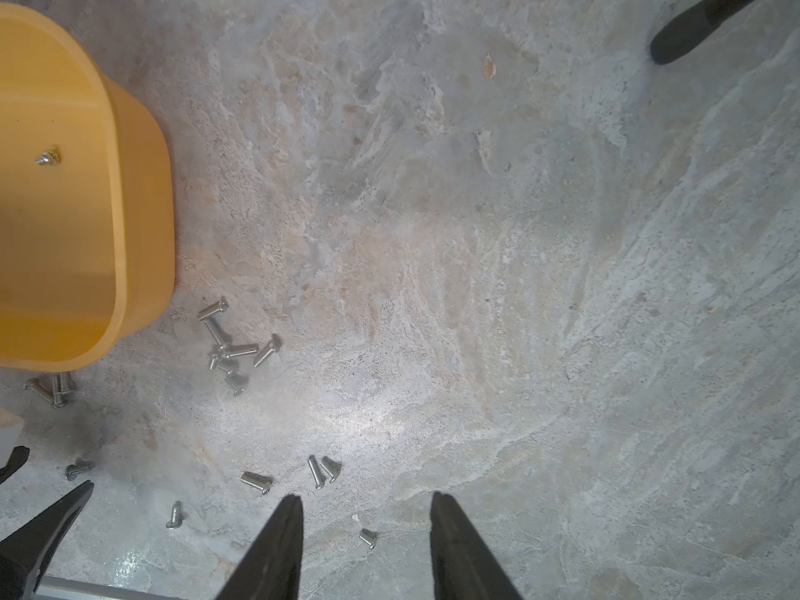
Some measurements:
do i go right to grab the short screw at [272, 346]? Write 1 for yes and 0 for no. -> 0
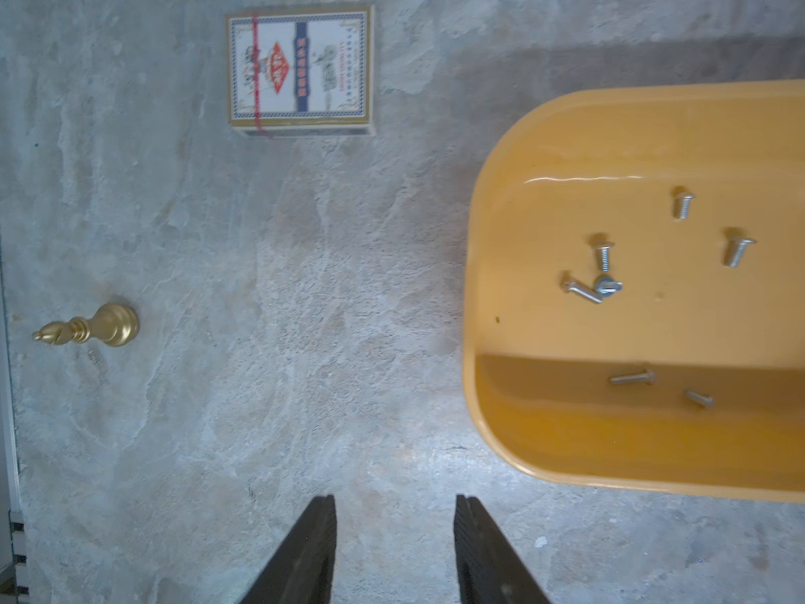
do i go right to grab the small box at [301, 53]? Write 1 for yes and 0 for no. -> 0
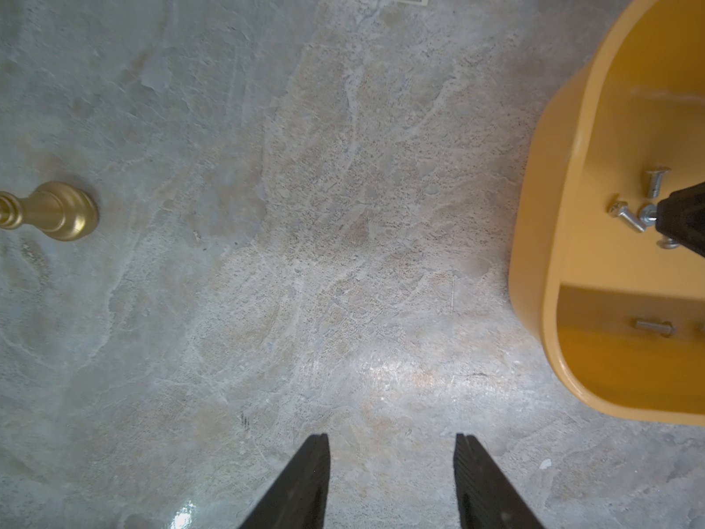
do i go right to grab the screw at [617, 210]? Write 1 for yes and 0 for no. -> 1
